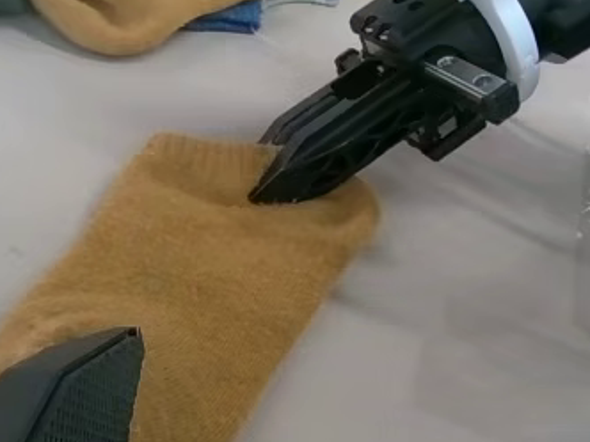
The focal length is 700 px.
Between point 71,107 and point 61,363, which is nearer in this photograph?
point 61,363

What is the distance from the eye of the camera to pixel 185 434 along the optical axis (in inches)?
7.02

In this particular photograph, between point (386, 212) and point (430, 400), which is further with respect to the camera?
point (386, 212)

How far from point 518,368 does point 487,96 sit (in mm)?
91

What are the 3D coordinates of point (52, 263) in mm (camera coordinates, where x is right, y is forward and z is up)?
(-75, 217, -14)

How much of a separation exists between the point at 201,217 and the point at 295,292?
4.3 cm

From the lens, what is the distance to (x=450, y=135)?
28.0 centimetres

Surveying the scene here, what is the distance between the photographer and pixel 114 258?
0.734 ft

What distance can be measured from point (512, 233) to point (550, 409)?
3.48 inches

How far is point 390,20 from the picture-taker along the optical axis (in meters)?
0.267

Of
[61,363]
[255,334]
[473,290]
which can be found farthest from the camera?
[473,290]

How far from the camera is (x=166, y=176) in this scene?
0.832ft

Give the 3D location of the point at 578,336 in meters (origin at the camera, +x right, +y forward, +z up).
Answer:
(0.102, 0.248, -0.042)

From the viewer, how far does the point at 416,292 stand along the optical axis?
245 mm

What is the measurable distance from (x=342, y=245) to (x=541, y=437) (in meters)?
0.092

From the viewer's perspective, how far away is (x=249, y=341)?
205mm

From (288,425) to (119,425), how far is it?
0.104 meters

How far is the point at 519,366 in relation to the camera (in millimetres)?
229

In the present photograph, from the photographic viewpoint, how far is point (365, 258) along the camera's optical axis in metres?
0.253

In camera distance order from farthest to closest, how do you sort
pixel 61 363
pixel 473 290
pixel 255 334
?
pixel 473 290 → pixel 255 334 → pixel 61 363

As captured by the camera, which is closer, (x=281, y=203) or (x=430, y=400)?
(x=430, y=400)

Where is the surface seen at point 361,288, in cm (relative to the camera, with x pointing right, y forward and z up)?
(2.3, 24.0, -2.4)
